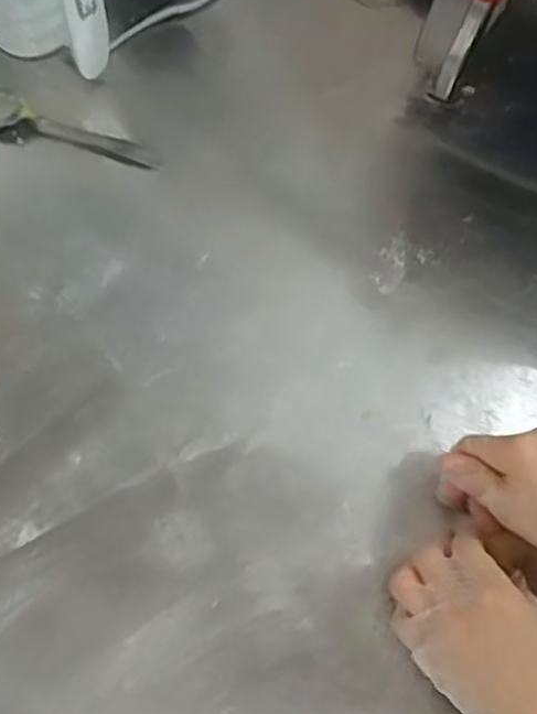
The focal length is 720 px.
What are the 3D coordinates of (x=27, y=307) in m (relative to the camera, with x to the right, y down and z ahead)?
(-0.182, -0.037, 0.543)

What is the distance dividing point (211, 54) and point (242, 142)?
0.328ft

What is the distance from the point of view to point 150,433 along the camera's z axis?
506 mm

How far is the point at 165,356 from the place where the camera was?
52.9 cm

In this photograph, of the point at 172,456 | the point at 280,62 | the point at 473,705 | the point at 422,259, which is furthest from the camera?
the point at 280,62

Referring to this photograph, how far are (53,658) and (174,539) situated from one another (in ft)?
0.341

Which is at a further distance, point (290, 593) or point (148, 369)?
point (148, 369)

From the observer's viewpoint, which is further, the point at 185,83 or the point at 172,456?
the point at 185,83

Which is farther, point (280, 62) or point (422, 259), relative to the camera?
point (280, 62)

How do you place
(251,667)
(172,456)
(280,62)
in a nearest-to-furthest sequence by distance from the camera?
1. (251,667)
2. (172,456)
3. (280,62)

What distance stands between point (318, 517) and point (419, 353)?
5.77 inches

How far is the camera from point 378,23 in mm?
722

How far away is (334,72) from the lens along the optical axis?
0.772 m

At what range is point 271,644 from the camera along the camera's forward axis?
0.455m

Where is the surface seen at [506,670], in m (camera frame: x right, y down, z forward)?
(0.124, 0.163, 0.367)

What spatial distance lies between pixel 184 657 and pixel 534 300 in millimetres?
372

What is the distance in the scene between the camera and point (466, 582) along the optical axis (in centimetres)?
41.1

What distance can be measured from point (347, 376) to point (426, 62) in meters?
0.278

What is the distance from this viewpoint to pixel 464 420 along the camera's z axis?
51.8 centimetres

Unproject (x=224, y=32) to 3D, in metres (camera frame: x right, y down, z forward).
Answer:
(-0.046, -0.340, 0.762)

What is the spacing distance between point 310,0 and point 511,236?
33.2 centimetres

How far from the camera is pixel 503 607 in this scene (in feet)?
1.266

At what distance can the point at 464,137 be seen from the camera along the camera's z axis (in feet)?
2.066
